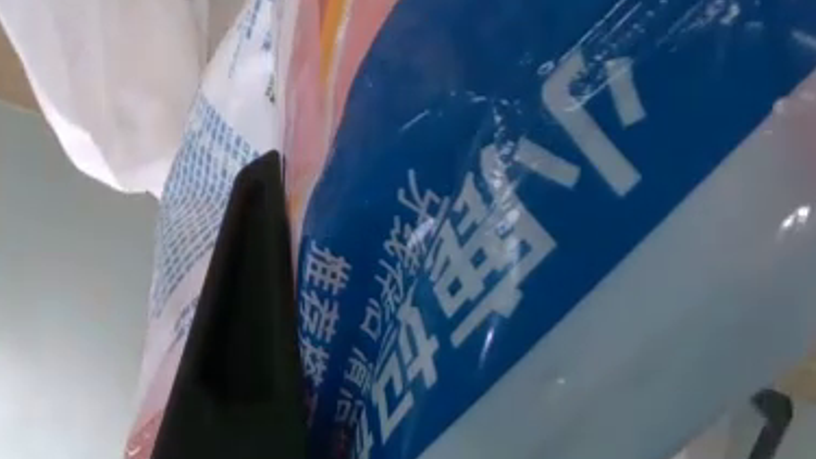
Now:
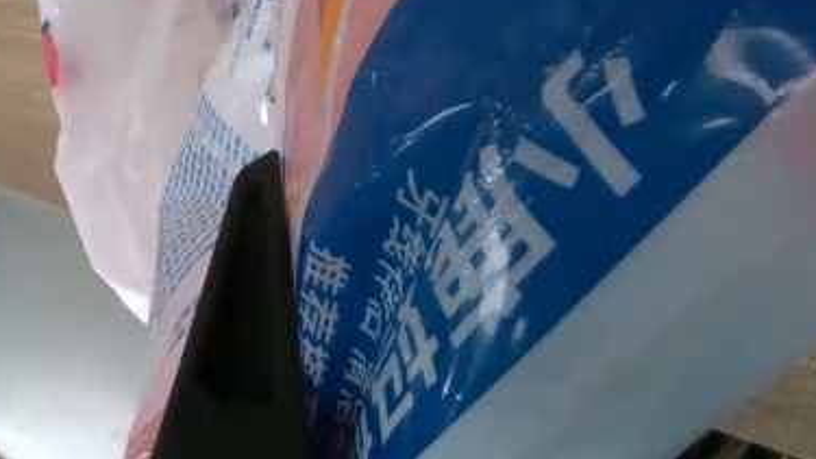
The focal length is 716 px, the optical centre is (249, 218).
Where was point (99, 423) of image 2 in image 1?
out of view
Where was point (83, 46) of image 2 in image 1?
out of view
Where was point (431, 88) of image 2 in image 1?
on the gripper
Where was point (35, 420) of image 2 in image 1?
out of view
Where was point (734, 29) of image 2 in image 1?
on the gripper
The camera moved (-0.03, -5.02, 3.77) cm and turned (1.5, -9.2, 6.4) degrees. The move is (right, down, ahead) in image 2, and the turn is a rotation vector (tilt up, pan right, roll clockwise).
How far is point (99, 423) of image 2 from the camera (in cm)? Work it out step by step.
Same point in image 1: out of view, so can't triangulate
Estimated depth ~ 184.0 cm
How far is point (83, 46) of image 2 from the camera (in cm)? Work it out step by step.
Same point in image 1: out of view, so can't triangulate
Estimated depth ~ 25.0 cm
